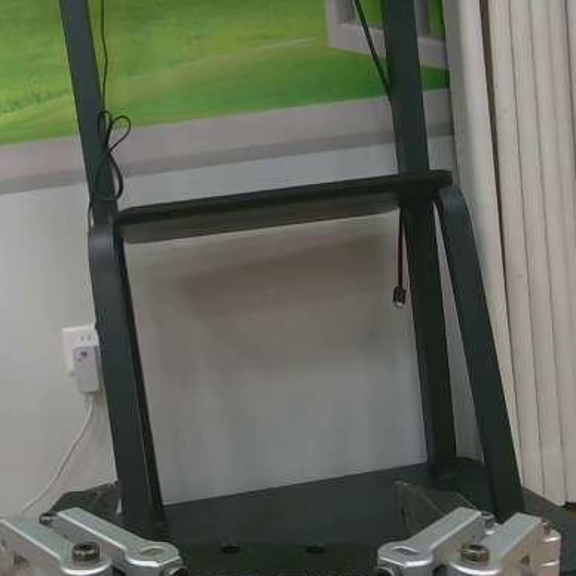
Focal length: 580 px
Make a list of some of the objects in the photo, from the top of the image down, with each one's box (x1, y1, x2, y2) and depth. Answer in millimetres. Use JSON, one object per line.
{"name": "black cable", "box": [88, 0, 132, 226], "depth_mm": 1039}
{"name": "white power plug", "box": [62, 324, 101, 393], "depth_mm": 1072}

